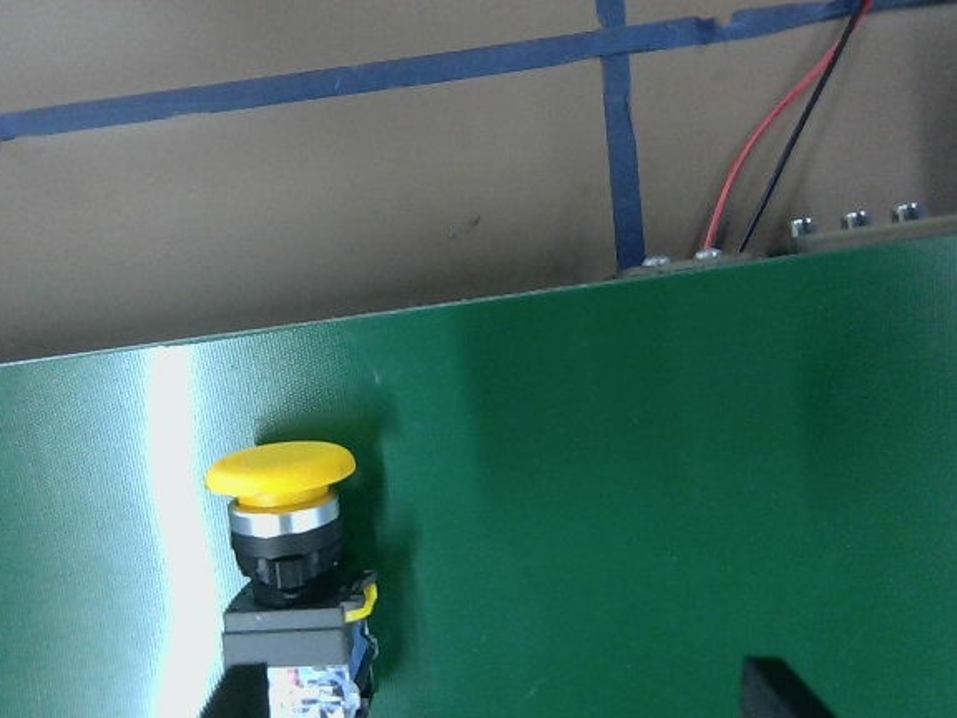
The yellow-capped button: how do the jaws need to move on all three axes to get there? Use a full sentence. The displacement from the fingertips to the yellow-capped button in the end-effector frame is 5.6 cm left, 3.2 cm up and 4.7 cm forward.
